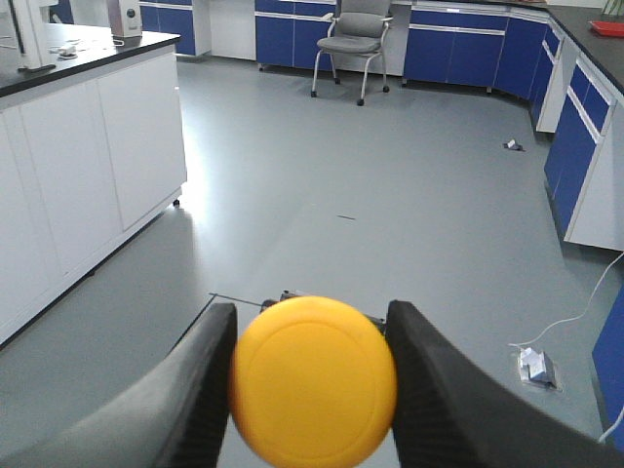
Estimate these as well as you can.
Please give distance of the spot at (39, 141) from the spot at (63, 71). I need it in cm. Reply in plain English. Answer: As the crow flies, the spot at (39, 141) to the spot at (63, 71) is 24 cm.
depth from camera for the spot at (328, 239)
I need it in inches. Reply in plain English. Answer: The spot at (328, 239) has a depth from the camera of 85 in.
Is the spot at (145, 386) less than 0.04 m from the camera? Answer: no
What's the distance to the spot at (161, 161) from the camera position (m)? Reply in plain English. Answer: In this image, the depth of the spot at (161, 161) is roughly 2.20 m.
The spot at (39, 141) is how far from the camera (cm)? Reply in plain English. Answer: From where the picture was taken, the spot at (39, 141) is about 155 cm away.
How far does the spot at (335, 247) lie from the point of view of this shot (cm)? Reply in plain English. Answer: Measured from the camera, the spot at (335, 247) is 211 cm away.
